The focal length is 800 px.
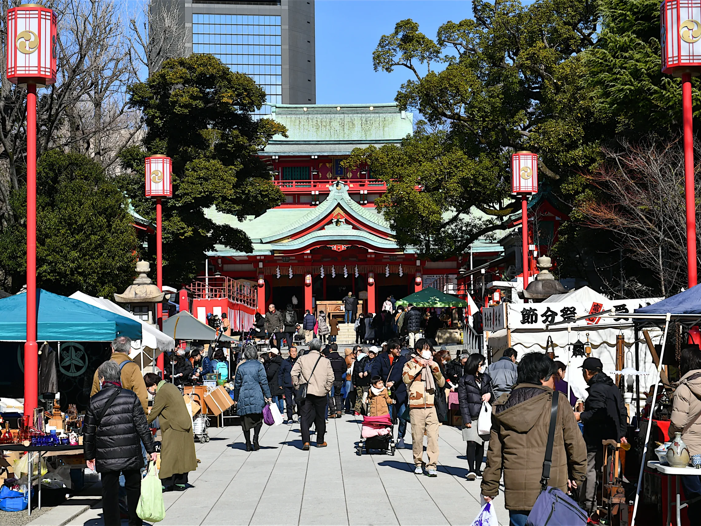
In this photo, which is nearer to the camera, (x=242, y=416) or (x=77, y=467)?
(x=77, y=467)

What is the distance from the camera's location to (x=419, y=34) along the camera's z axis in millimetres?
23828

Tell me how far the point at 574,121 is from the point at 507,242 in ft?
25.0

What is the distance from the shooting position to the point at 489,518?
497cm

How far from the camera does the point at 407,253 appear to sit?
31992 millimetres

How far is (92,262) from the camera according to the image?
21.3 meters

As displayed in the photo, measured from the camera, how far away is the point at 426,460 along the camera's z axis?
10922mm

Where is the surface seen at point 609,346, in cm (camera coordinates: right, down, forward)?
(483, 155, 1495)

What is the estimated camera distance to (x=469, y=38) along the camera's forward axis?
24.1 m

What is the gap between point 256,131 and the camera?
26004 millimetres

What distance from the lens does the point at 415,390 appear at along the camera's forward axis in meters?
9.88

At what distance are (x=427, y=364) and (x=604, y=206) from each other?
9.60 m

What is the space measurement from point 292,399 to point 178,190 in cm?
1028

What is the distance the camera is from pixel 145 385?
9.23 m

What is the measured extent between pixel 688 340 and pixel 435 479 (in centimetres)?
407

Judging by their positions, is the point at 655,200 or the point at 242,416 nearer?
the point at 242,416

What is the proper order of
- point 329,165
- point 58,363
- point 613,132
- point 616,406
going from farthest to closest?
point 329,165 > point 613,132 > point 58,363 > point 616,406

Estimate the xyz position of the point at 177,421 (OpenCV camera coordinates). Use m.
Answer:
(-1.86, 1.71, 8.53)

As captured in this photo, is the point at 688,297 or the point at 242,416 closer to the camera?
the point at 688,297

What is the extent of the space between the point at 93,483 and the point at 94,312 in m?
2.04

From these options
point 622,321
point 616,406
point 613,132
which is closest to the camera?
point 616,406

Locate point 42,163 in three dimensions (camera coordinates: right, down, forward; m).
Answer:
(-8.42, -2.71, 21.60)

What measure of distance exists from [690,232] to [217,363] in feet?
38.2
